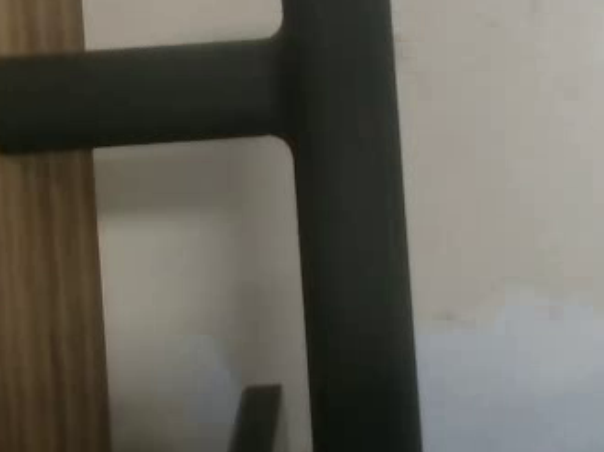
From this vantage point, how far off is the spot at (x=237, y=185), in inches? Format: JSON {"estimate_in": 8.6}
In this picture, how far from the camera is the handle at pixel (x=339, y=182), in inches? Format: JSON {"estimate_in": 6.4}
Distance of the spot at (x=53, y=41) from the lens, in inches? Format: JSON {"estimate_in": 7.9}
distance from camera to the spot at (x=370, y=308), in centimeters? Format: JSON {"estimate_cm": 16.2}
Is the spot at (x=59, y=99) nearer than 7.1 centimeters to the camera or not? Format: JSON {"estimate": false}
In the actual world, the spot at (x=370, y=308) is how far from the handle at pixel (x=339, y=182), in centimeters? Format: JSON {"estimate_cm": 1.9}
